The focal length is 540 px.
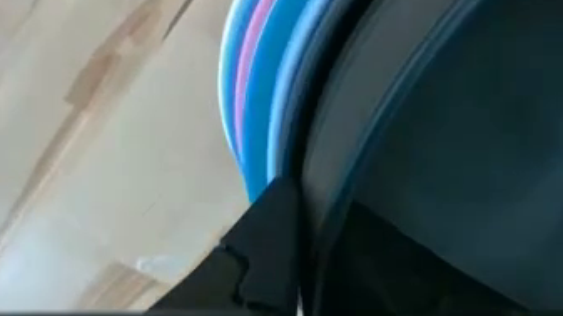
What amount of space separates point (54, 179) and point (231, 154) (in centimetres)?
9.3

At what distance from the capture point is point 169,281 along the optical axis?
31.9cm

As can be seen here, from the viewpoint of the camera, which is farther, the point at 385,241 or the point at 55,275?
the point at 55,275

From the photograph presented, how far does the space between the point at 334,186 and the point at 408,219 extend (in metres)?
0.051

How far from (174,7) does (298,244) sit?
0.202 meters

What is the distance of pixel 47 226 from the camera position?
11.17 inches

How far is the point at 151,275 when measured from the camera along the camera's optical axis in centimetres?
31.4

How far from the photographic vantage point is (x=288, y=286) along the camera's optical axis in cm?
6.6

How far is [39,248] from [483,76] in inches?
9.87

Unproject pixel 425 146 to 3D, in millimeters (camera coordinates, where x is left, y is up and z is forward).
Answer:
(-32, 3, 124)

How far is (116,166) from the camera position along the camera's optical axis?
0.281m

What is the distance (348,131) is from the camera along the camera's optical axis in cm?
8.6

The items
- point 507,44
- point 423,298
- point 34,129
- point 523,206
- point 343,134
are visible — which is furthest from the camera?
point 34,129

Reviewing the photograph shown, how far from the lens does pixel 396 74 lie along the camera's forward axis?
0.257 ft

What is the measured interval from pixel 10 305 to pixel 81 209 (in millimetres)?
69

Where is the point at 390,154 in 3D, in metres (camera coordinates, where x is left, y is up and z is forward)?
(-0.024, 0.001, 0.122)

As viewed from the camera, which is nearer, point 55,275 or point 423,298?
point 423,298

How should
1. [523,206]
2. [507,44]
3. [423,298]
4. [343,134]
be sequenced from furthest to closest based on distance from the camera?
[523,206] → [507,44] → [343,134] → [423,298]

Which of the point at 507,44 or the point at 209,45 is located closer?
the point at 507,44

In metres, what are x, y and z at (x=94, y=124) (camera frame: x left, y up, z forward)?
(0.094, 0.017, 0.268)

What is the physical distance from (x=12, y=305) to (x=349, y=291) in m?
0.279

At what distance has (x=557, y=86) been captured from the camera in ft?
0.414

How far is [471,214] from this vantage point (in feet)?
0.444
